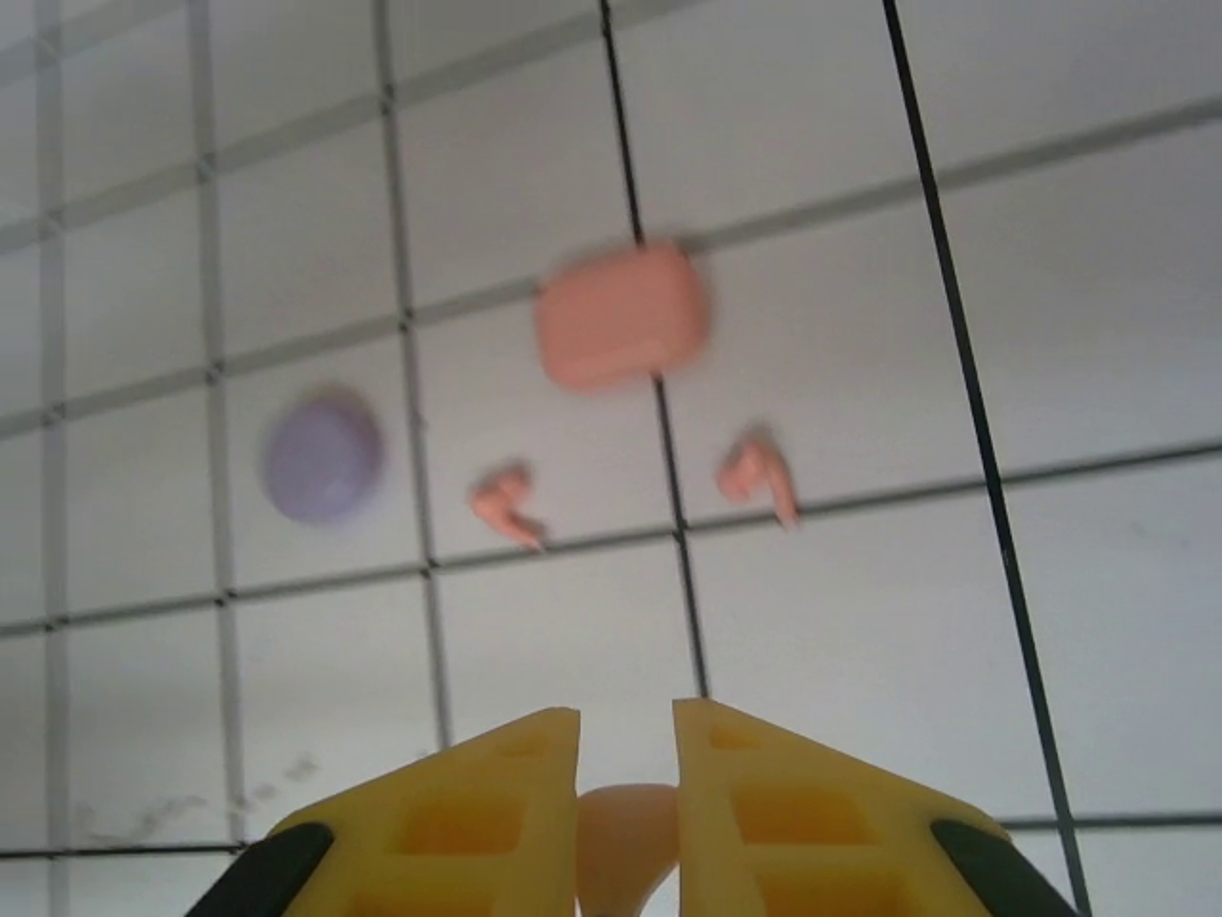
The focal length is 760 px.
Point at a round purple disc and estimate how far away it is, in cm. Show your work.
Pixel: (321, 459)
Opposite edges: (322, 394), (322, 522)
Apparent span = 522 − 394 = 128 px
True span ≈ 5.1 cm
Distance from the camera = focal length × true span ÷ apparent span = 760 × 5.1 ÷ 128 = 30.3 cm
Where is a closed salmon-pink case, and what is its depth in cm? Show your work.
Pixel: (621, 318)
Opposite edges: (540, 341), (706, 292)
Apparent span = √((706 − 540)² + (341 − 292)²) = 173 px
True span ≈ 6.0 cm
Distance from the camera = focal length × true span ÷ apparent span = 760 × 6.0 ÷ 173 = 26.4 cm
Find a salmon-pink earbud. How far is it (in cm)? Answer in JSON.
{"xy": [625, 847], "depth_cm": 8.4}
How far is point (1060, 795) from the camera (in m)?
0.216
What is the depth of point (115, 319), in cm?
35.8
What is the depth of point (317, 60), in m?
0.336
